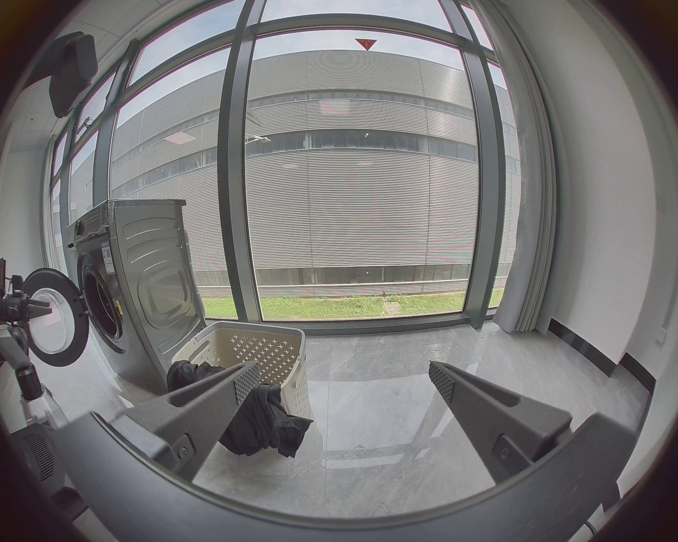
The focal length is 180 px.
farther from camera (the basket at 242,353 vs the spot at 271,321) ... spot at 271,321
